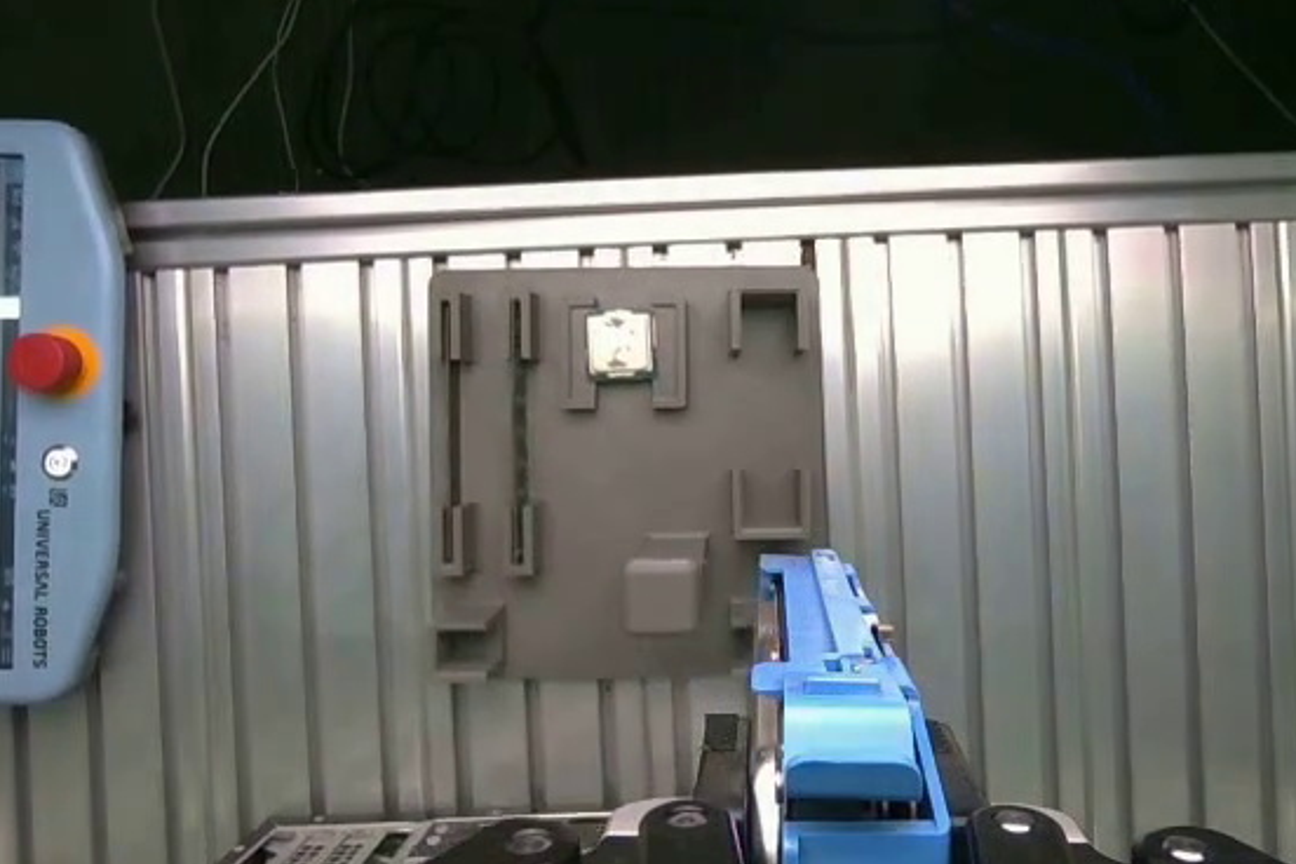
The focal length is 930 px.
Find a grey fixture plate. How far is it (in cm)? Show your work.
Pixel: (628, 468)
Opposite edges: (625, 269), (630, 677)
Apparent size = sqrt((630 - 625)^2 + (677 - 269)^2) = 408 px
Actual size ≈ 21.8 cm
Depth = focal length * actual size / apparent size = 930 * 21.8 / 408 = 49.7 cm
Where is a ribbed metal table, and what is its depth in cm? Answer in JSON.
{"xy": [1170, 536], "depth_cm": 50.7}
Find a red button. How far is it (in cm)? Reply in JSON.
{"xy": [43, 362], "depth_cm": 44.4}
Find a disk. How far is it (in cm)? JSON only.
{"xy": [829, 733], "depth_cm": 11.4}
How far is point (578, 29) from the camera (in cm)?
132.3
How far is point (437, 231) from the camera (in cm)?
50.1
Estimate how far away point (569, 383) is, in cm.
48.4
